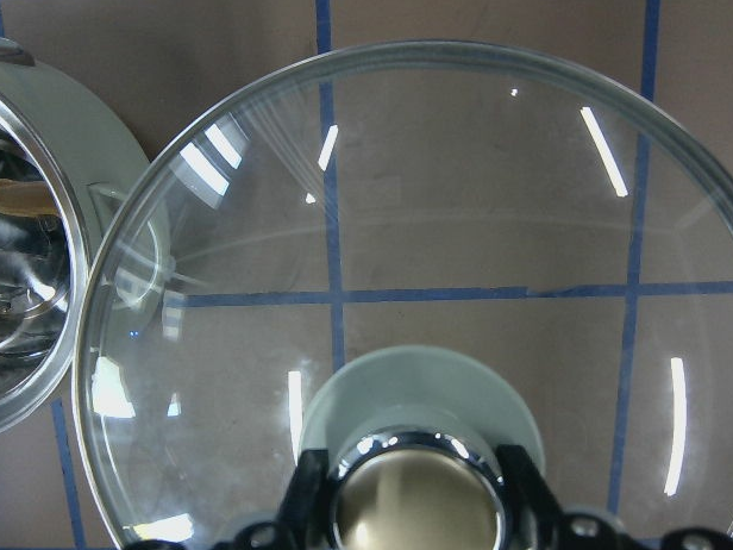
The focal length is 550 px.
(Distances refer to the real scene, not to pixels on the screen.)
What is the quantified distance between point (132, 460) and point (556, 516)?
0.555 feet

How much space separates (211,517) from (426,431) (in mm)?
141

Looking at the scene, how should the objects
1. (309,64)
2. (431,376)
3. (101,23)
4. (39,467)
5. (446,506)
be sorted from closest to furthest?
1. (446,506)
2. (431,376)
3. (309,64)
4. (101,23)
5. (39,467)

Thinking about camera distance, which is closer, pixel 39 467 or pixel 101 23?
pixel 101 23

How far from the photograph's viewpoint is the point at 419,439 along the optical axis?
13.4 centimetres

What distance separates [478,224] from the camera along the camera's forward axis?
0.427m

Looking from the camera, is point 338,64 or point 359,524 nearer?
point 359,524

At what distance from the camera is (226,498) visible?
9.38 inches

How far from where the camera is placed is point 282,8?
1.296ft

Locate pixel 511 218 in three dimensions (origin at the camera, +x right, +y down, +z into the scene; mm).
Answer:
(94, -37, 357)

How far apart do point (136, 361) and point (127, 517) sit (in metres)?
0.059

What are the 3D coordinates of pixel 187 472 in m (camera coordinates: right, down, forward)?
(-0.075, 0.083, 0.232)

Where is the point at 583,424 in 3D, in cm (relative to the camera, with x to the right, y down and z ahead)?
(18.3, 12.6, 46.2)

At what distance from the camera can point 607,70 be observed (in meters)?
0.400

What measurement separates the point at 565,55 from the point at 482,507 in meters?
0.364

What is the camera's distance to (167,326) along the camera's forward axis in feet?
0.763

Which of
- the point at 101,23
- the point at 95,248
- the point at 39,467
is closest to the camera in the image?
the point at 95,248

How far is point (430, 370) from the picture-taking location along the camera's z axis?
0.154m

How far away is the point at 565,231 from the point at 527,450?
28.9 cm

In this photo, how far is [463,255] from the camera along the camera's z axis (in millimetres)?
429

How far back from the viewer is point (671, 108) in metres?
0.405

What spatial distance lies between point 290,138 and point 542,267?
283mm

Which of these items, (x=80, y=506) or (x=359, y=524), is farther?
(x=80, y=506)
